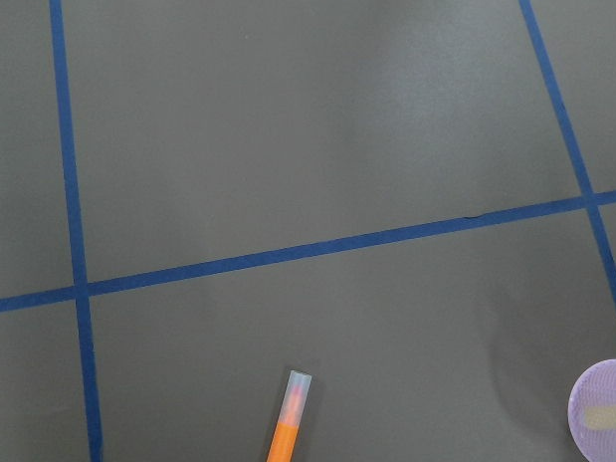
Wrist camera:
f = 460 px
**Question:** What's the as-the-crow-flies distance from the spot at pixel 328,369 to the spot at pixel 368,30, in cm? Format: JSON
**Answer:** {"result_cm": 28.0}

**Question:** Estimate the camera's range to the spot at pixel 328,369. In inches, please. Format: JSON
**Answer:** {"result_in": 13.4}

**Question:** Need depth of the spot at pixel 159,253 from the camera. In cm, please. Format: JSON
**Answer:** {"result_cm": 35.3}

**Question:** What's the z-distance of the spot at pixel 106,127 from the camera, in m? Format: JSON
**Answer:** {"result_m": 0.371}

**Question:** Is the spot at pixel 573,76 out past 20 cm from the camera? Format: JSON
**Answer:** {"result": true}

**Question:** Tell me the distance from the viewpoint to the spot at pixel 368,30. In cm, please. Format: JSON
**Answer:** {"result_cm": 39.2}

